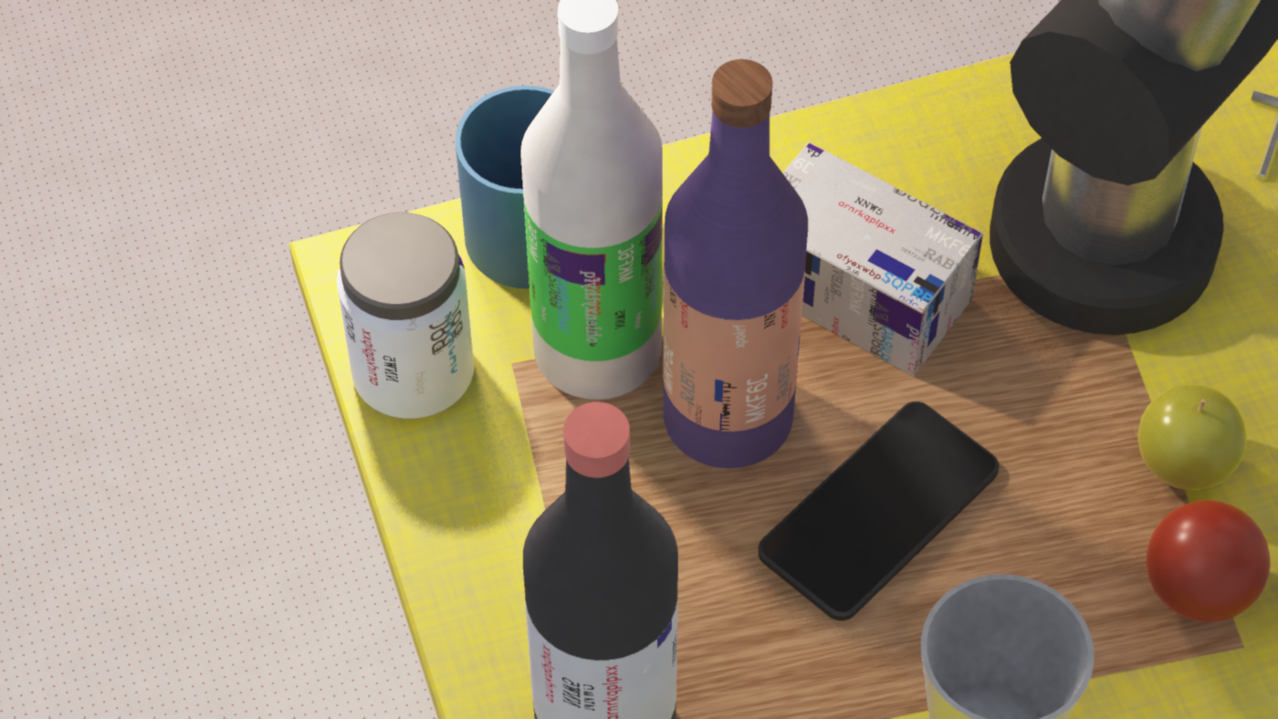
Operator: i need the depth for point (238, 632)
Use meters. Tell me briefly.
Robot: Depth: 2.43 m.
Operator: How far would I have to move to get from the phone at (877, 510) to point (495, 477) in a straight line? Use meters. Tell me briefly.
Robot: It's about 0.22 m.
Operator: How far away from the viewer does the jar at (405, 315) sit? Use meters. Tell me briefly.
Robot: It's roughly 1.54 m from the lens.
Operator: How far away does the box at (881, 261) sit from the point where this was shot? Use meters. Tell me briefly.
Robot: I'd say 1.60 m.
